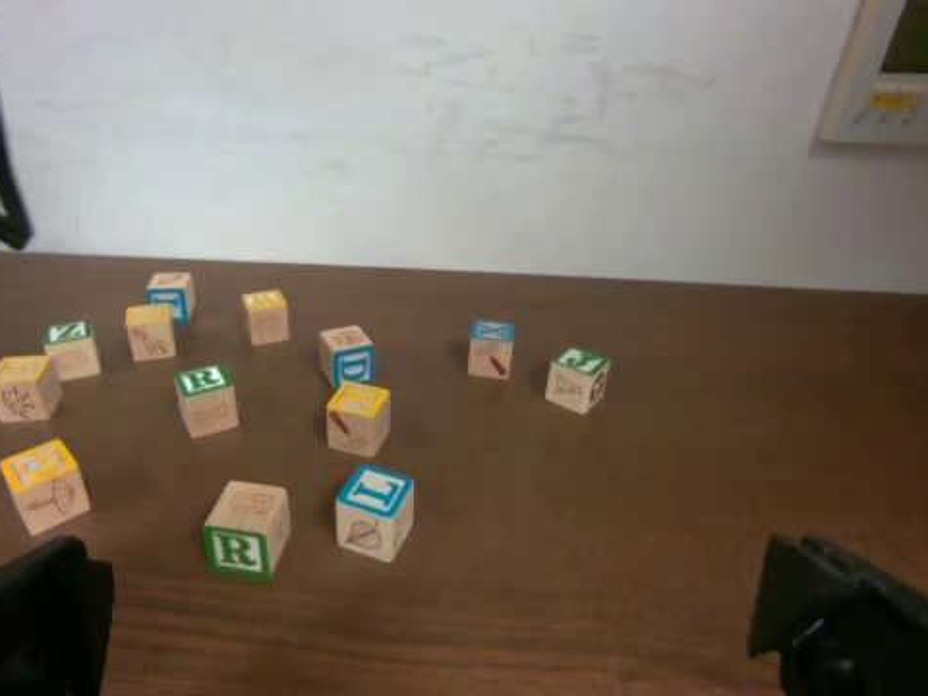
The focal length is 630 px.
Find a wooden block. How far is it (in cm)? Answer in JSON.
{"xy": [43, 476], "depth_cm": 31.1}
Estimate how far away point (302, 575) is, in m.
0.30
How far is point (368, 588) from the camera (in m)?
0.29
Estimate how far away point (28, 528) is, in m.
0.32
